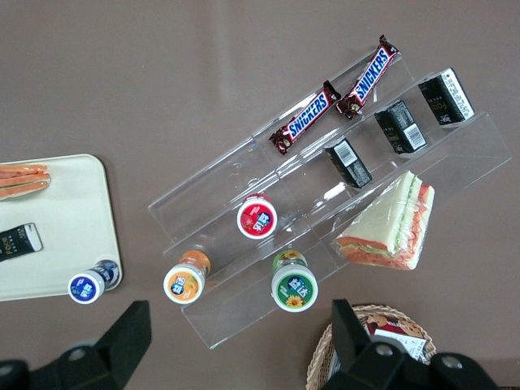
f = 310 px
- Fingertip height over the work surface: 0.44 meters
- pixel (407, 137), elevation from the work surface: 0.14 meters
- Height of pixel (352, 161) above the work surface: 0.14 meters
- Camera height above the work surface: 0.59 meters
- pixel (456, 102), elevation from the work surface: 0.14 meters
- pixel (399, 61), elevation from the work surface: 0.00 meters
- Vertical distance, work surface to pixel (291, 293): 0.23 meters
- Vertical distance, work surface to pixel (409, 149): 0.14 meters
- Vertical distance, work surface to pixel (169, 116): 0.00 meters
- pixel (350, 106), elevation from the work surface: 0.04 meters
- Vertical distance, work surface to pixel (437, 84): 0.13 meters
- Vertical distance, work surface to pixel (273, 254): 0.14 meters
